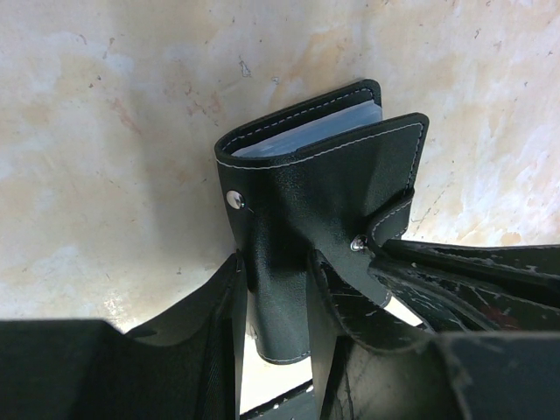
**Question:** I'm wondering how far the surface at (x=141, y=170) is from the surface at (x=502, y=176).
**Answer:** 20.6 centimetres

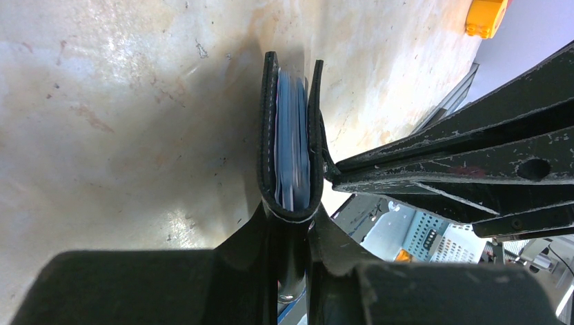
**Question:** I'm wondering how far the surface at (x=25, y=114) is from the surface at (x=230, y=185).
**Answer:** 8.3 centimetres

